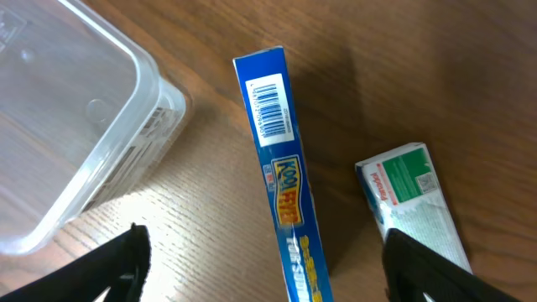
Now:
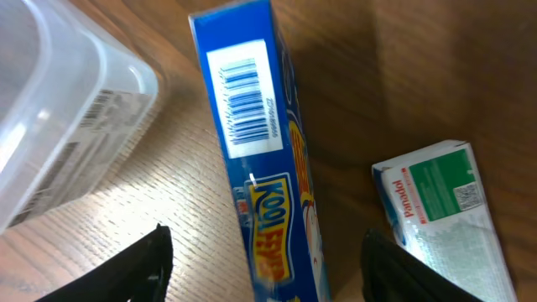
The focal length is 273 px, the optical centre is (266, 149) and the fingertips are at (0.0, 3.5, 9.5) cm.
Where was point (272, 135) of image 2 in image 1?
[287, 131]
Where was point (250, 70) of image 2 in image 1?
[273, 91]
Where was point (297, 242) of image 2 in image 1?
[305, 199]
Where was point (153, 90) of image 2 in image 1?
[183, 108]
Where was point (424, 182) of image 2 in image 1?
[394, 173]
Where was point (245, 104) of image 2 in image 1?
[270, 112]
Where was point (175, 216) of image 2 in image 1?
[198, 210]
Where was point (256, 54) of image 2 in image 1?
[276, 81]
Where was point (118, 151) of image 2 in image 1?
[153, 158]
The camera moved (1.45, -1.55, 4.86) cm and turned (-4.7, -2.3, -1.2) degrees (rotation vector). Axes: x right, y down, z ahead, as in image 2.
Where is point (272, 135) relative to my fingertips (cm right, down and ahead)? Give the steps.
Same point in image 1: (287, 131)
Lens distortion: small
Without the rotation = (287, 131) rotated by (4.7, 2.3, 1.2) degrees = (299, 109)
Shift in x = 299 - 272 = 27 px
Pixels from centre = 299 - 266 = 33 px
Depth = (focal length × move right - pixels from centre × move ahead) / shift = (273 × 1.45 - 33 × 4.86) / 27 = (395.85 - 160.38) / 27 = 235.47 / 27 = 8.7 cm
Right of the camera = (x - centre x) × depth / focal length = (272 - 266) × 8.7 / 273 = 0.2 cm
Down from the camera = (y - centre y) × depth / focal length = (135 - 149) × 8.7 / 273 = -0.4 cm
Offset = (right, down, depth) - fingertips = (0.2, -0.4, 8.7) - (0.0, 3.5, 9.5) = (0.2, -3.9, -0.8) cm
Between the fingers? no
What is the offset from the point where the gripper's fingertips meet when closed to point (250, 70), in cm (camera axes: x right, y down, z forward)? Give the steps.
Same point in image 1: (273, 91)
Lens distortion: small
Without the rotation = (273, 91) rotated by (4.7, 2.3, 1.2) degrees = (286, 67)
Shift in x = 286 - 250 = 36 px
Pixels from centre = 286 - 266 = 20 px
Depth = (focal length × move right - pixels from centre × move ahead) / shift = (273 × 1.45 - 20 × 4.86) / 36 = (395.85 - 97.2) / 36 = 298.65 / 36 = 8.3 cm
Right of the camera = (x - centre x) × depth / focal length = (250 - 266) × 8.3 / 273 = -0.5 cm
Down from the camera = (y - centre y) × depth / focal length = (70 - 149) × 8.3 / 273 = -2.4 cm
Offset = (right, down, depth) - fingertips = (-0.5, -2.4, 8.3) - (0.0, 3.5, 9.5) = (-0.5, -5.9, -1.2) cm
Between the fingers? no
